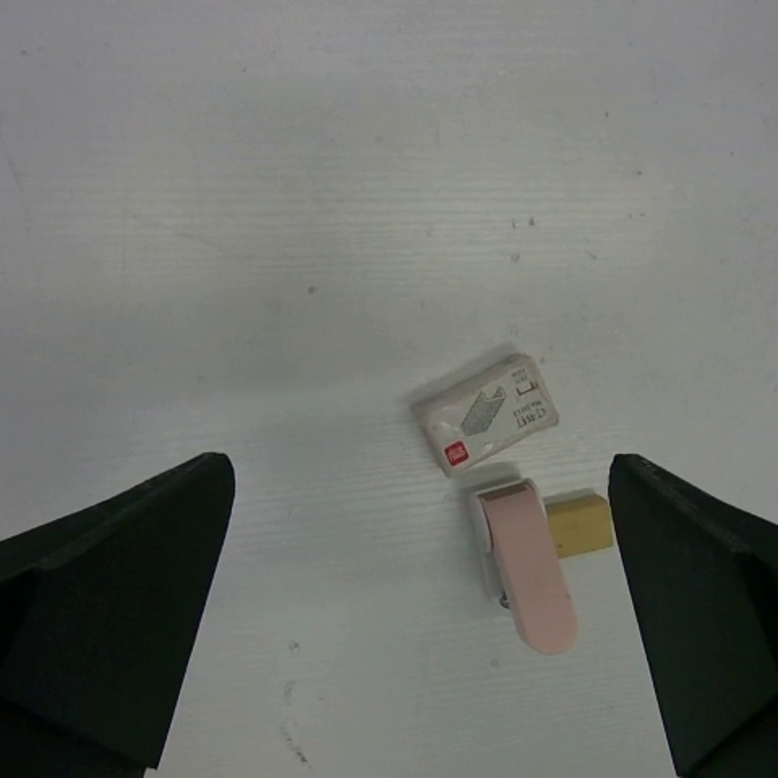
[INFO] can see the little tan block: True.
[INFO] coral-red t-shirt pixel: No coral-red t-shirt visible.
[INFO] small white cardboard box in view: True.
